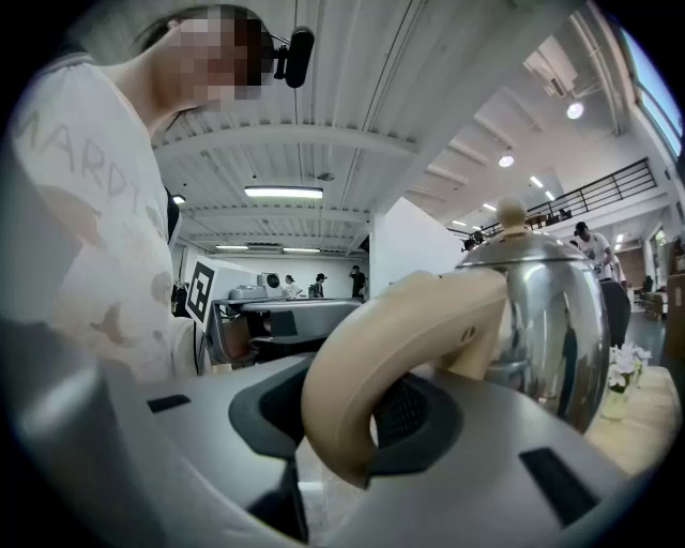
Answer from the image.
i need the depth for the point at (237,178)
Reply in plain English. Somewhere near 1.99 m.
How far does the point at (240,178) lie from the point of view of this shot? Reply in plain English. About 2.00 m.
What distance separates the point at (375,231) from the camera? Reply in plain English. Estimated at 2.99 m.
If I'm looking through this camera, how far away is the point at (450,191)? Reply in plain English. 5.87 m.
Compare the depth of the point at (257,165) and the point at (404,348); which is closer to the camera? Reply in plain English. The point at (404,348) is the nearer one.
